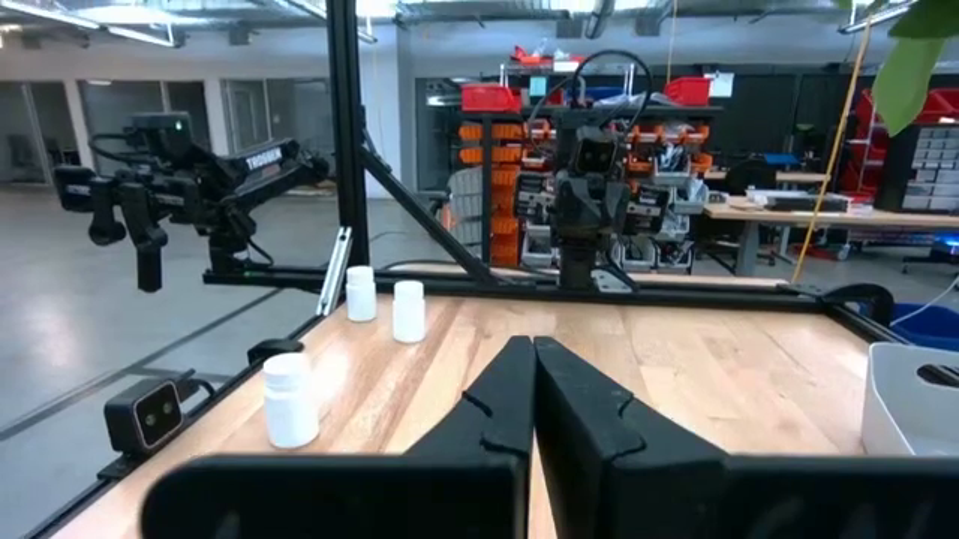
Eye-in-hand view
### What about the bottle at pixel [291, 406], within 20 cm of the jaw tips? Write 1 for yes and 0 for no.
0

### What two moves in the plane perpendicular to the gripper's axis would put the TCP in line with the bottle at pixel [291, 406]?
left: 16.6 cm, down: 18.6 cm

